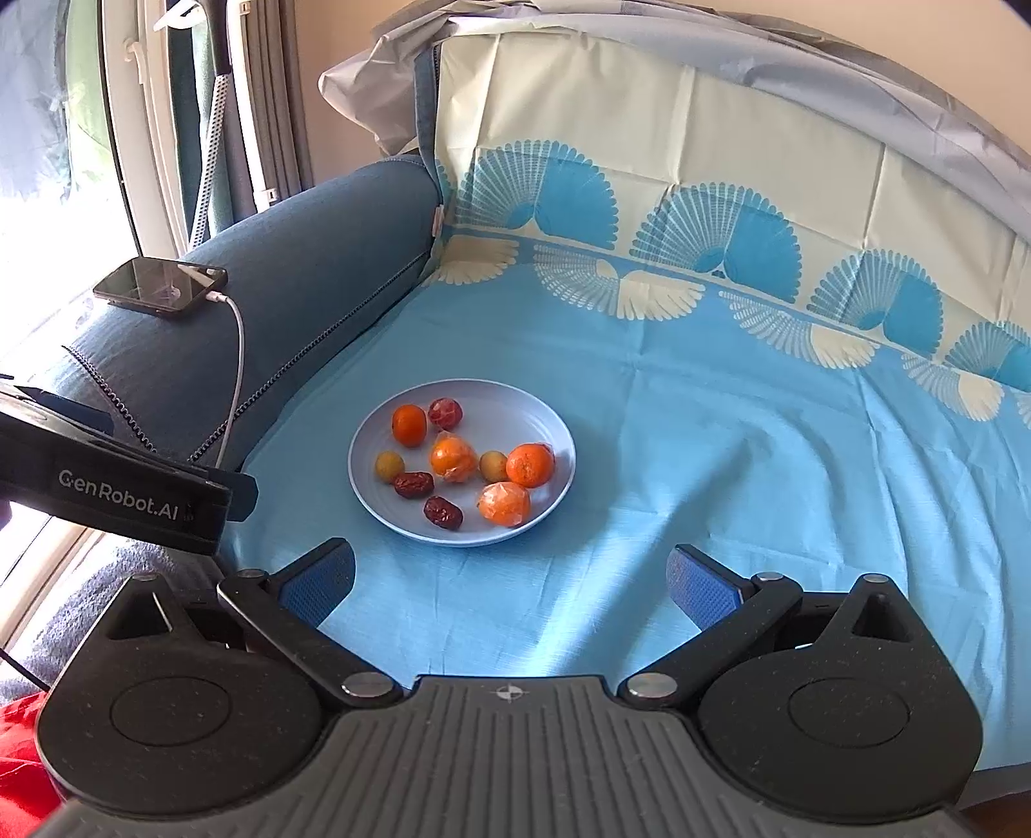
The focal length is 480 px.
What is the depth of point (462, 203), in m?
0.699
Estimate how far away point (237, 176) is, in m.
0.787
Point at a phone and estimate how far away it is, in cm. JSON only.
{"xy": [152, 286], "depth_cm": 34.9}
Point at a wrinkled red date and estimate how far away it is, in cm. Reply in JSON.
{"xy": [442, 513], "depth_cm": 36.3}
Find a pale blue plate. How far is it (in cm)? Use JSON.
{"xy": [502, 417], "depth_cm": 46.1}
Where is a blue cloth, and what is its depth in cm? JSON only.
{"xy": [739, 449], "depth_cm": 44.2}
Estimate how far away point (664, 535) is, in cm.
35.9
